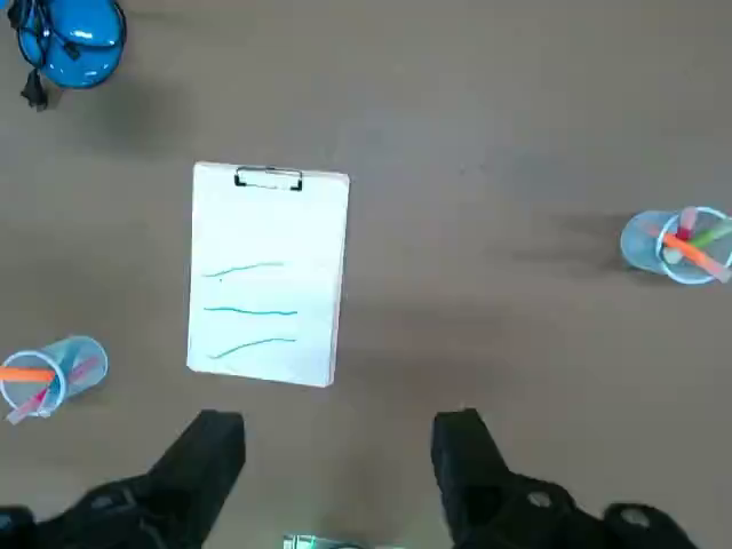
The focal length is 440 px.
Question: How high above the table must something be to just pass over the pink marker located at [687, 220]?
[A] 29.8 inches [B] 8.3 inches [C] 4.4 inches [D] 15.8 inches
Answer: C

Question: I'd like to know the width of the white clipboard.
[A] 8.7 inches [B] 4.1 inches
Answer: A

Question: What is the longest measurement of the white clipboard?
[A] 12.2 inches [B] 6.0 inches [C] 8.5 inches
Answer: A

